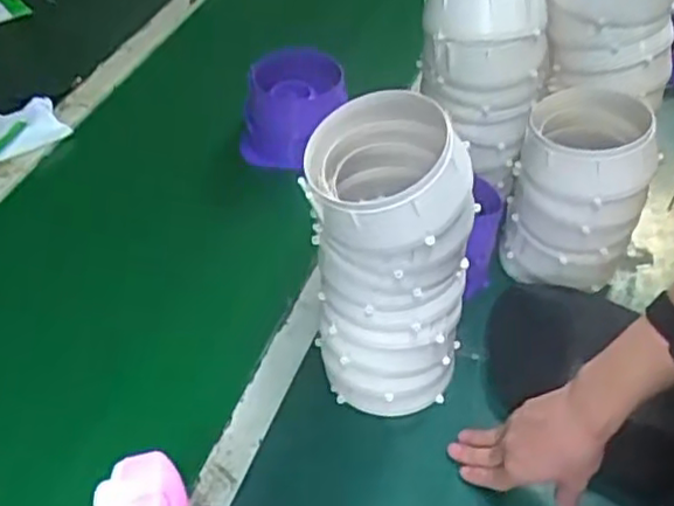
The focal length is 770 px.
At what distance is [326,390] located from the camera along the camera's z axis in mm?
722

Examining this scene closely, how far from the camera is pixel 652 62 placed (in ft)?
2.441

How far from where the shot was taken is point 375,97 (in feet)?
1.965

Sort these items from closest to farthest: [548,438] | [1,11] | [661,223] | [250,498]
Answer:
[548,438] → [250,498] → [661,223] → [1,11]

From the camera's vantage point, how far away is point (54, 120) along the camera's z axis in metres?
1.004

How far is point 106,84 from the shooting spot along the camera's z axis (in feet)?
3.675

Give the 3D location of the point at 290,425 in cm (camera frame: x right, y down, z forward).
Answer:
(-4.2, 15.6, 70.2)

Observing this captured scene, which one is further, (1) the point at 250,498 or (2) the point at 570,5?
(2) the point at 570,5

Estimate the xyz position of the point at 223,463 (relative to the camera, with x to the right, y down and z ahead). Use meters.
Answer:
(-0.099, 0.184, 0.686)

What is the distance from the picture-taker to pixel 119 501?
0.407 meters

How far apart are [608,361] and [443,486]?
198 millimetres

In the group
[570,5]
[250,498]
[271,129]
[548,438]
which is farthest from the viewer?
[271,129]

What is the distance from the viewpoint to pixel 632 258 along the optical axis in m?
0.816

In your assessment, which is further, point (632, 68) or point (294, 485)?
point (632, 68)

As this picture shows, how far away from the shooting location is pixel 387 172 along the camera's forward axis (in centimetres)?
66.4

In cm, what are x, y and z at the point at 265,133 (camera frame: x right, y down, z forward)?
(-8.7, -14.7, 95.7)

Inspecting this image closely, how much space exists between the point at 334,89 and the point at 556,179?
352 mm

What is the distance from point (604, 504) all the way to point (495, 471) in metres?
0.093

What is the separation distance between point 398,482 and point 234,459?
0.476 feet

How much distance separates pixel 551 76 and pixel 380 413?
1.254 ft

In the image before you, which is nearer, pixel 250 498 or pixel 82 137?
pixel 250 498

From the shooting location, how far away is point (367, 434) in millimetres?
705

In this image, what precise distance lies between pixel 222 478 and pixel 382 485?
0.455ft
